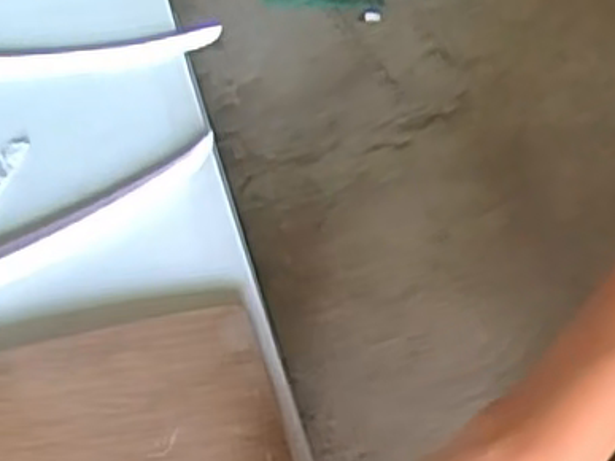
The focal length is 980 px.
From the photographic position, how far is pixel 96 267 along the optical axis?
0.520 meters

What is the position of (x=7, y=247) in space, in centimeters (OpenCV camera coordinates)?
(-16.1, 0.9, 52.1)

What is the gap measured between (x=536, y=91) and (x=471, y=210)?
0.144 meters

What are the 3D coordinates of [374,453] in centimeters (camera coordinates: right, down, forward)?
(3.8, 12.7, 55.4)

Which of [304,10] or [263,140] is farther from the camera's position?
[304,10]

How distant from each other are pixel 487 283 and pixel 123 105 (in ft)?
0.842

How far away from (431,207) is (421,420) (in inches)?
6.45

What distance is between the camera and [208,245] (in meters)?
0.544

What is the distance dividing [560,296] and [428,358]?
0.326 feet

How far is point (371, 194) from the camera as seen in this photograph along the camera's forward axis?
2.226ft

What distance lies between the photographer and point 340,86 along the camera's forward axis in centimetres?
73.9

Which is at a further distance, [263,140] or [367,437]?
[263,140]

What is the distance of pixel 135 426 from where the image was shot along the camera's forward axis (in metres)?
0.457

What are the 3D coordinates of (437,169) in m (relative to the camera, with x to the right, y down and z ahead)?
(0.091, -0.043, 0.699)

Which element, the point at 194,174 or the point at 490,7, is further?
the point at 490,7

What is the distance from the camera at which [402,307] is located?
24.40 inches

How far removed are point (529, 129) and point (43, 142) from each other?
0.354 metres

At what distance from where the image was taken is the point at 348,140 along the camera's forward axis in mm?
708

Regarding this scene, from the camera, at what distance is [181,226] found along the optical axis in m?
0.543

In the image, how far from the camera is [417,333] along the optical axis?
0.610 metres

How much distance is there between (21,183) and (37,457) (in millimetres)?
179

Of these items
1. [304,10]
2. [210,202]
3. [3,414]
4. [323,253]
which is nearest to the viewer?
[3,414]

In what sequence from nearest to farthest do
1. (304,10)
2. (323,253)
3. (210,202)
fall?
(210,202), (323,253), (304,10)
